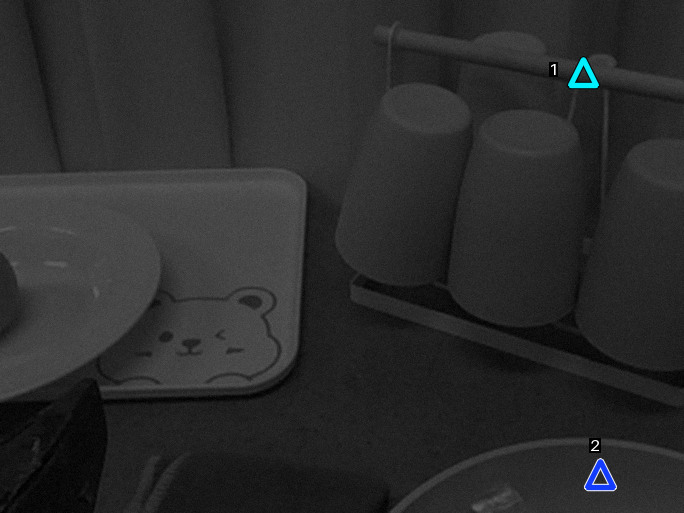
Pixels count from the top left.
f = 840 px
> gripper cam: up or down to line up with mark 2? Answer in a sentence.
For the jaws to point directly at mark 2, the camera frame direction is down.
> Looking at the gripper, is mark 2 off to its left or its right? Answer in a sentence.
To center on mark 2, the arm must translate right.
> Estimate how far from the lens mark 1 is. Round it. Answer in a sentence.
In this image, the depth of mark 1 is roughly 48 centimeters.
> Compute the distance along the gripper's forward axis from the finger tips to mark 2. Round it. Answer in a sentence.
The approach-axis offset between the TCP and mark 2 is 15 centimeters.
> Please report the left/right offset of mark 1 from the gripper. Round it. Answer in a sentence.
In the left-right direction, mark 1 is displaced from the claw by 11 centimeters right.
